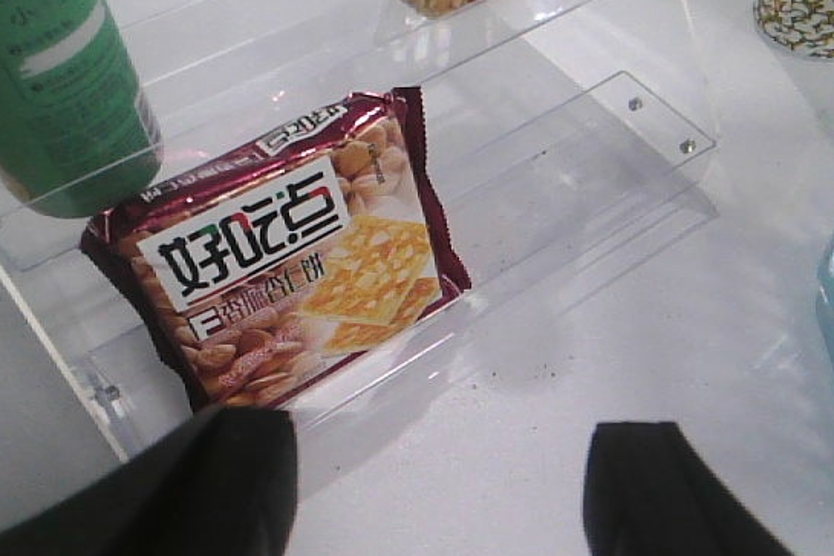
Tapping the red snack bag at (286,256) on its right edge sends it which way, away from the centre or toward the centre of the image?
away from the centre
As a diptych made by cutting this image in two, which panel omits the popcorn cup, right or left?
left
